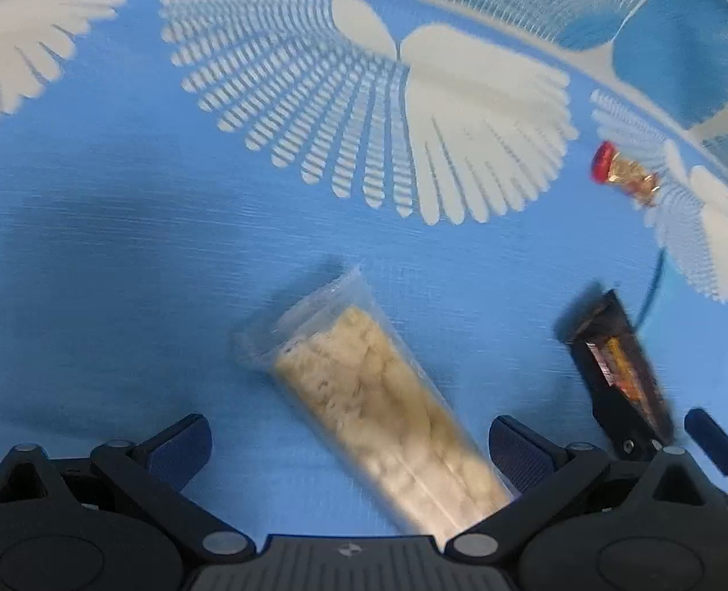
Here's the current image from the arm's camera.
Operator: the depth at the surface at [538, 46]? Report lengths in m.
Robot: 0.240
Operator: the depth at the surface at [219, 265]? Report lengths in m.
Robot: 0.161
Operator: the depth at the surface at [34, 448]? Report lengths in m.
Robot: 0.075
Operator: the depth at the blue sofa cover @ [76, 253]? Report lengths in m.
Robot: 0.143
